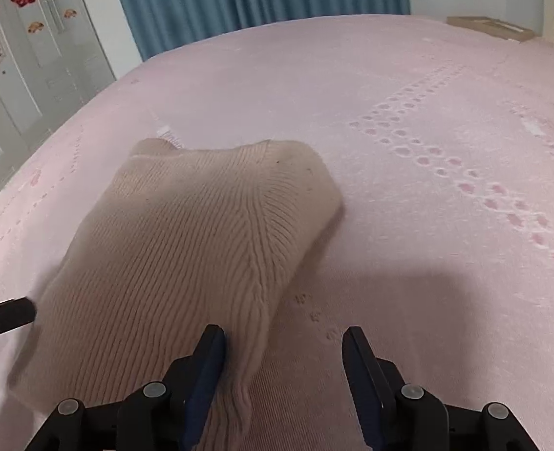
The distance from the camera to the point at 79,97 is 1.684 metres.
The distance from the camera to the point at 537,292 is 0.143 metres.
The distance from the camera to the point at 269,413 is 0.135 metres.
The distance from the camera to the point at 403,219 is 0.213 metres.
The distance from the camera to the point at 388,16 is 1.008 metres.
